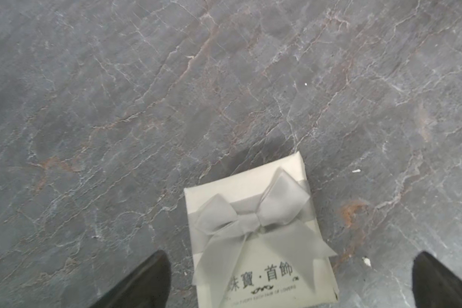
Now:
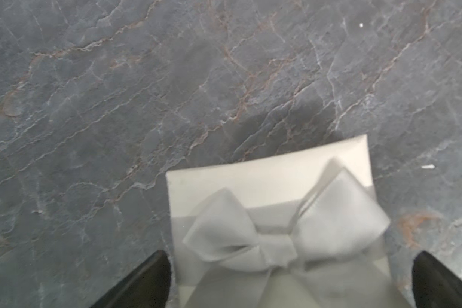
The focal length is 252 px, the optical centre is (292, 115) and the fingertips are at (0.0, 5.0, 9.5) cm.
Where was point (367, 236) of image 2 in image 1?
[298, 206]
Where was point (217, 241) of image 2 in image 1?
[214, 222]
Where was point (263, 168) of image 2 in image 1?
[240, 178]
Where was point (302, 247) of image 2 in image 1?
[262, 218]
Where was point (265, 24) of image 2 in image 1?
[245, 90]
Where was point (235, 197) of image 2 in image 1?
[223, 197]
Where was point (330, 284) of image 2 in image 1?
[280, 238]
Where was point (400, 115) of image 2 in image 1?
[335, 139]
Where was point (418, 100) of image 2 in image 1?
[345, 128]
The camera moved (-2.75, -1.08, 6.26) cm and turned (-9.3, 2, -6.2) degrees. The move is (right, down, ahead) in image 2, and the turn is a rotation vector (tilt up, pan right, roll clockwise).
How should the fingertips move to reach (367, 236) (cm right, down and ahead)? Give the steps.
In image 1: (298, 206)
Lens distortion: small
Without the rotation = (298, 206) rotated by (9.3, -2, 6.2) degrees = (282, 162)
Disparity in x = 282 - 367 = -85 px
Pixels from centre = 282 - 292 = -10 px
Depth = (focal length * move right - pixels from centre * move ahead) / disparity = (252 * (-2.75) - (-10) * 6.26) / (-85) = (-693 - (-62.6)) / (-85) = -630.4 / (-85) = 7.4 cm
Right of the camera ≈ 2.2 cm
Down from the camera ≈ 3.3 cm
Offset = (right, down, depth) - fingertips = (2.2, 3.3, 7.4) - (0.0, 5.0, 9.5) = (2.2, -1.7, -2.1) cm
Is that point where the fingertips would close? no
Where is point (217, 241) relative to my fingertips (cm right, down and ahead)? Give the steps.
In image 1: (214, 222)
Lens distortion: small
Without the rotation = (214, 222) rotated by (9.3, -2, 6.2) degrees = (200, 169)
Disparity in y = 169 - 241 = -72 px
Pixels from centre = 169 - 115 = 54 px
Depth = (focal length * move down - pixels from centre * move ahead) / disparity = (252 * (-1.08) - 54 * 6.26) / (-72) = (-272.16 - 338.04) / (-72) = -610.2 / (-72) = 8.5 cm
Right of the camera ≈ -2.5 cm
Down from the camera ≈ 3.9 cm
Offset = (right, down, depth) - fingertips = (-2.5, 3.9, 8.5) - (0.0, 5.0, 9.5) = (-2.5, -1.1, -1.0) cm
Is that point where the fingertips would close? maybe
